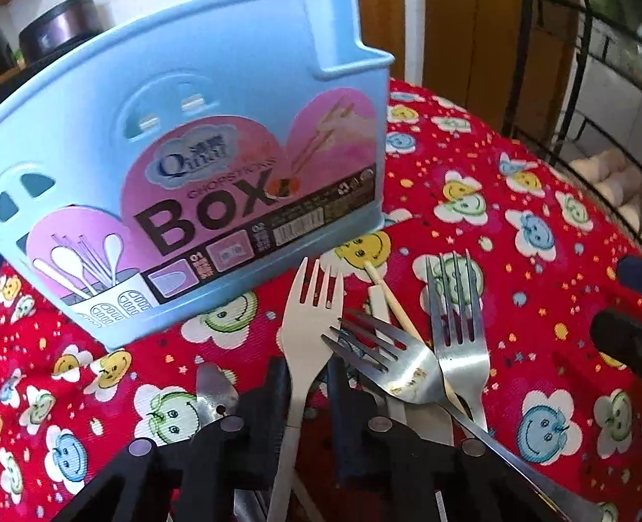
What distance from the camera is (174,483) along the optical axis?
0.056 metres

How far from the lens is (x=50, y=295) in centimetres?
9.5

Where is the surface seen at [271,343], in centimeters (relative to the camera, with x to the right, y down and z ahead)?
(-2.1, 3.5, 12.7)

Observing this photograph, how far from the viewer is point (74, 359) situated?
14.0 cm

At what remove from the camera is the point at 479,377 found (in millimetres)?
113

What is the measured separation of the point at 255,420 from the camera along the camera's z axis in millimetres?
77

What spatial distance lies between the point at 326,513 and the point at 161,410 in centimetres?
8.1

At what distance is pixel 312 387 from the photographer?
11.5 cm

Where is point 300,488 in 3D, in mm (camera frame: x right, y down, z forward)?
(-7, 84, 89)

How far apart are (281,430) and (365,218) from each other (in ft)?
0.402

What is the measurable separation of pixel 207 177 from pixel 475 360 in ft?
0.432

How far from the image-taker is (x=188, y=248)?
0.116 meters

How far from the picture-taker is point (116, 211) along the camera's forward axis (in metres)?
0.088

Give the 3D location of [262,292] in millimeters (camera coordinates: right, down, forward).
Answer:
(-28, 15, 141)

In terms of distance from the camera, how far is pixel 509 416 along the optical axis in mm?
100

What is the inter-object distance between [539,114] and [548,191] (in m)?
0.577

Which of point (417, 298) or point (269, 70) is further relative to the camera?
point (417, 298)

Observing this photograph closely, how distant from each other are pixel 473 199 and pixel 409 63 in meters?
1.306

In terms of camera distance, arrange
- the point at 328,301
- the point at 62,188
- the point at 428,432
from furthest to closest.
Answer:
the point at 328,301
the point at 428,432
the point at 62,188

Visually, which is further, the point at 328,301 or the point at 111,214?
the point at 328,301

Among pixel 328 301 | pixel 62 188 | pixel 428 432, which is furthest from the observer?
pixel 328 301

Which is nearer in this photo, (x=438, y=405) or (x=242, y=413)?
(x=242, y=413)

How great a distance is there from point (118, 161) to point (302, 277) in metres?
0.095
